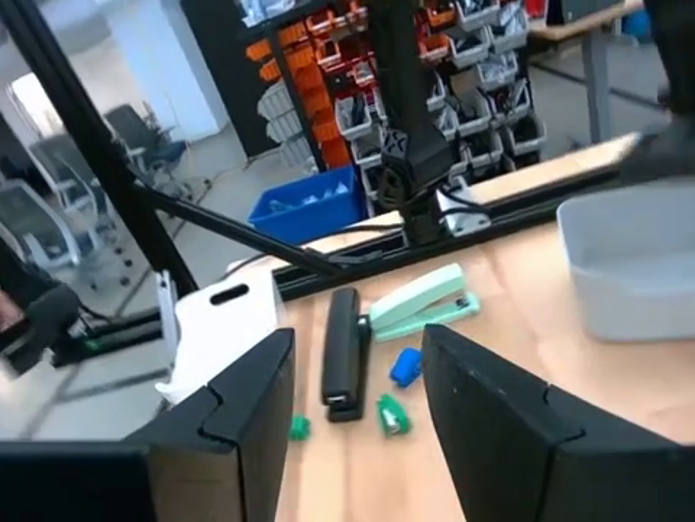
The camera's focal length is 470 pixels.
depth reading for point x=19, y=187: 9.6 feet.
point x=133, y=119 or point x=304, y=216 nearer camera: Point x=304, y=216.
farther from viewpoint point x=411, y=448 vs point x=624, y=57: Point x=624, y=57.
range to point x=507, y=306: 1.7 feet.
